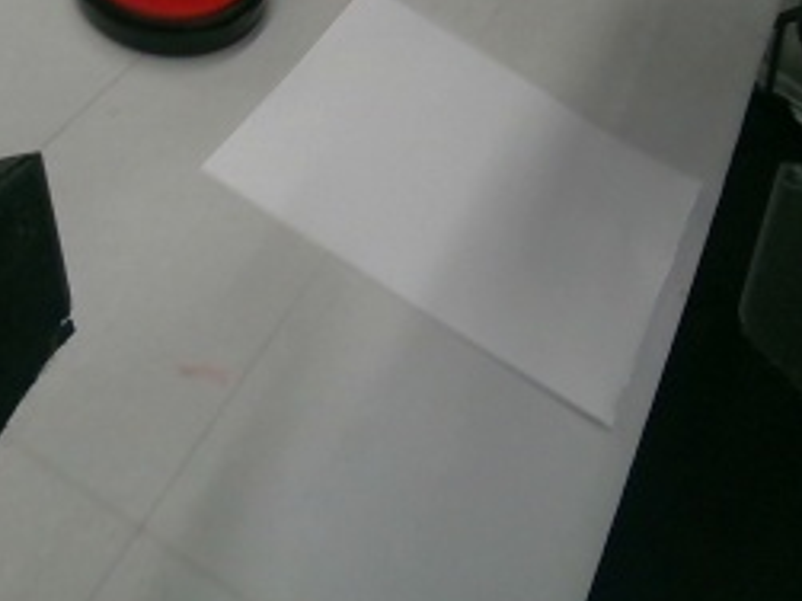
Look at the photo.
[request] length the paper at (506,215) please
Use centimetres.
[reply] About 14.6 centimetres.
